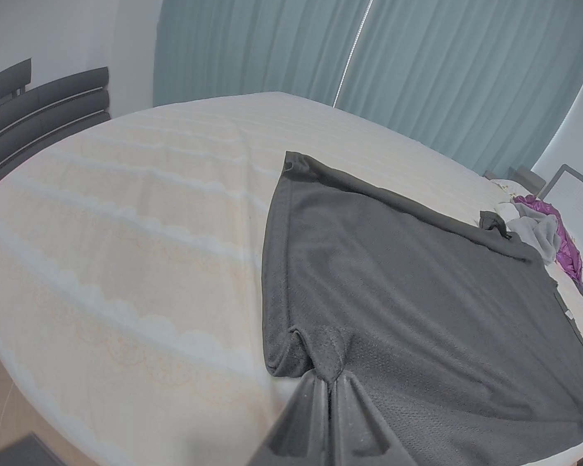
1. Is it the case that point [358, 105] is closer to the camera than point [191, 365]?
no
2. Work out how far point [200, 86] is from point [191, 365]. Answer in cm.
213.8
3. how far point [491, 108] from point [358, 105]
Answer in cm.
99.2
4. What's the as-the-crow-flies distance from point [408, 111] to point [392, 161]? Answer in cm.
117.0
